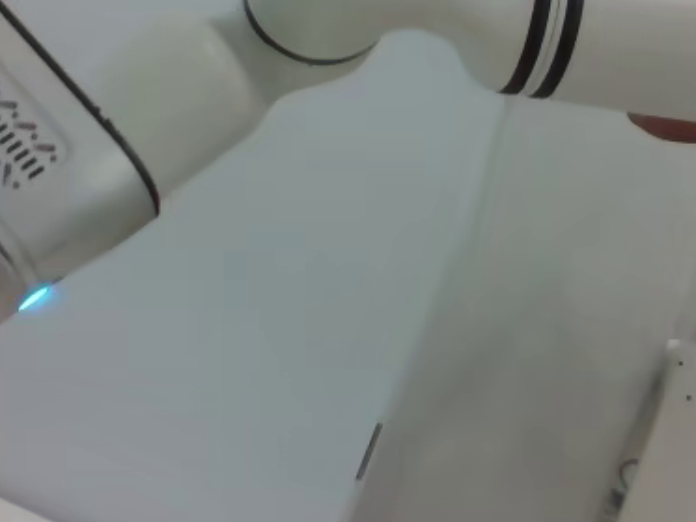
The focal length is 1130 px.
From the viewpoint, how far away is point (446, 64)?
2.756 ft

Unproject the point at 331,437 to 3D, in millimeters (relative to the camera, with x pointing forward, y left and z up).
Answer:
(838, 12, -129)

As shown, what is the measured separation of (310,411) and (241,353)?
6.6 cm

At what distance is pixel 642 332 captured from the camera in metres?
1.883

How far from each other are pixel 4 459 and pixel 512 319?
1111 mm

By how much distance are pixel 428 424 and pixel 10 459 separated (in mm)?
967

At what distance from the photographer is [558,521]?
6.230ft

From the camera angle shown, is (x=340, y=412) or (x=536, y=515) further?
(x=536, y=515)

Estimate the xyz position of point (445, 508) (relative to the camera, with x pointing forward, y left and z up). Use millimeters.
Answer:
(1784, -149, -382)

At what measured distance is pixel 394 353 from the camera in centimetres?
83.8

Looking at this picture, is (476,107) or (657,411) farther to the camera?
(657,411)

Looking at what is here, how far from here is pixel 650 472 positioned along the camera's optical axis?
1.922 meters

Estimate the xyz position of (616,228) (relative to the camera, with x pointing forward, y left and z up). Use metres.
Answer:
(1.865, -0.433, 0.054)

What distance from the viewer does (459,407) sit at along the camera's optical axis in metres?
1.768

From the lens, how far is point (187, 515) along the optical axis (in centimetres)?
83.9

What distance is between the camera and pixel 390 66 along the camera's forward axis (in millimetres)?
842

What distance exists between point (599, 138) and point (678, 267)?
9.63 inches

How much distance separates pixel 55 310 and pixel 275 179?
0.194m

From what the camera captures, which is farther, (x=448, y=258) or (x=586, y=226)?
(x=586, y=226)

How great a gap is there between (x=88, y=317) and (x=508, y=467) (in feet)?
3.677

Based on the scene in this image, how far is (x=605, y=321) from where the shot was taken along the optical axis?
6.139 feet
